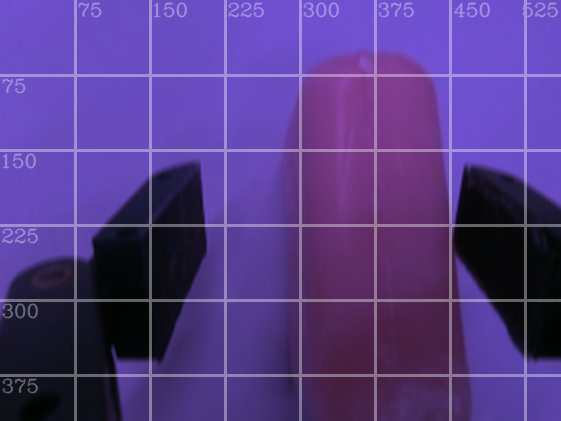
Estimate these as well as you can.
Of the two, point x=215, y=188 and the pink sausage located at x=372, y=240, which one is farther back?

Point x=215, y=188.

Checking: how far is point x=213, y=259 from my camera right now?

5 in.

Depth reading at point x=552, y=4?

6 in.

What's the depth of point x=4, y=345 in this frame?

2 in.

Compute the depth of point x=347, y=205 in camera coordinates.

3 in.

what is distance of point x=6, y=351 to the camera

2 in.

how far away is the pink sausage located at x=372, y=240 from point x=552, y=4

6 in.

